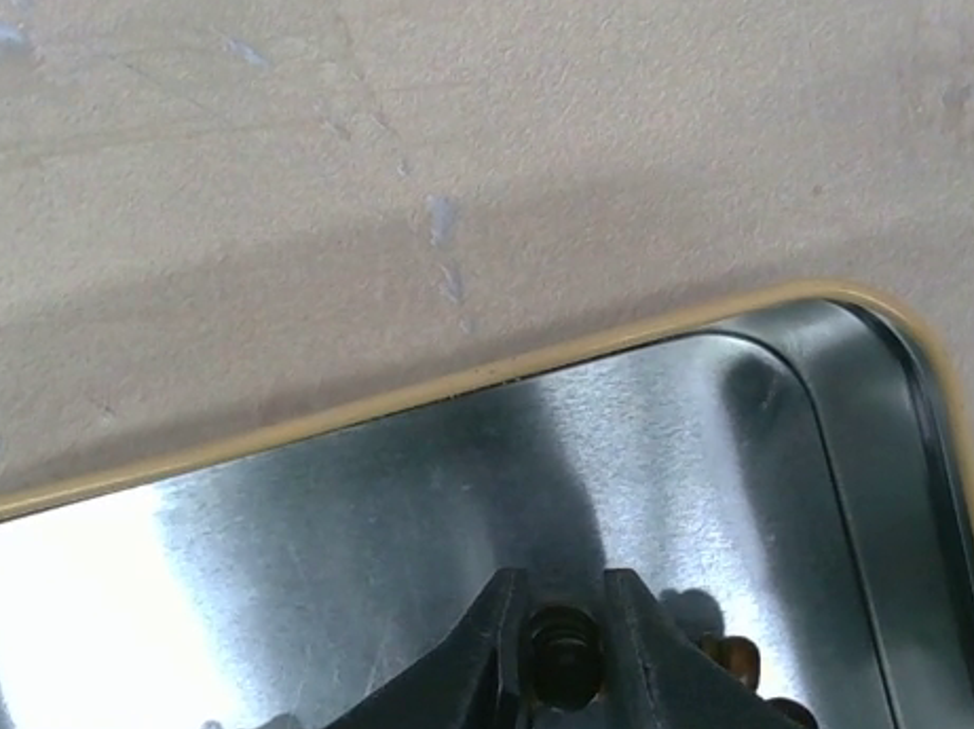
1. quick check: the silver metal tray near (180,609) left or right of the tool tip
Pretty sure it's left.
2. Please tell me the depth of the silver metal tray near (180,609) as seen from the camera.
The depth is 0.161 m.
